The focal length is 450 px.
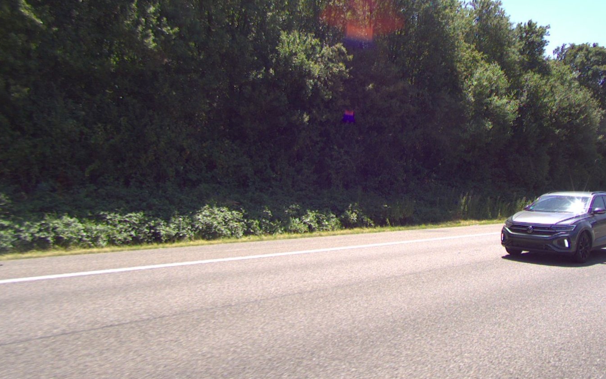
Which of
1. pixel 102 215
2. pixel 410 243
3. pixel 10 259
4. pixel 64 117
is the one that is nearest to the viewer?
pixel 10 259

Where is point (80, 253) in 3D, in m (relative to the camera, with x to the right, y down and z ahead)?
(-5.29, 1.46, 11.09)

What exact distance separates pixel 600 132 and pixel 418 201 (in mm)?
24055

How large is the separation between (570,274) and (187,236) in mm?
9696

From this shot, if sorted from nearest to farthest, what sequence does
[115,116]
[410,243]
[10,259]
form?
[10,259] < [410,243] < [115,116]

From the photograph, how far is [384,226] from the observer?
726 inches

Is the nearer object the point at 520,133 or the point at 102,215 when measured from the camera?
the point at 102,215

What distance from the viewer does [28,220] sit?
1295cm

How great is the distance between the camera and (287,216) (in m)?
17.7

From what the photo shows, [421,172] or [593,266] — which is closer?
[593,266]

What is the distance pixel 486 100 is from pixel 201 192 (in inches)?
816

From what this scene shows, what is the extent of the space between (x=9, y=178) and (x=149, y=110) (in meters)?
5.04

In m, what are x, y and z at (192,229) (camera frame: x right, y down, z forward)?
(-3.65, 1.27, 15.14)

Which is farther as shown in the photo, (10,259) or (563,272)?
(10,259)

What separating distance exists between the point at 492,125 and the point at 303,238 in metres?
17.7

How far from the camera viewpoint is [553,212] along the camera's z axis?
32.8 feet

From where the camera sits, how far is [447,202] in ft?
82.9

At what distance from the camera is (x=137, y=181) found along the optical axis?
17083 millimetres

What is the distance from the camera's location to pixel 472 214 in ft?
80.6

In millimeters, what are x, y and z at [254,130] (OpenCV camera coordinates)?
(-2153, -2543, 20437)

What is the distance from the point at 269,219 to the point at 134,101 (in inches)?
257

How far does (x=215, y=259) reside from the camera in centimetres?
1022

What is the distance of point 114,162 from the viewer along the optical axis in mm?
16810
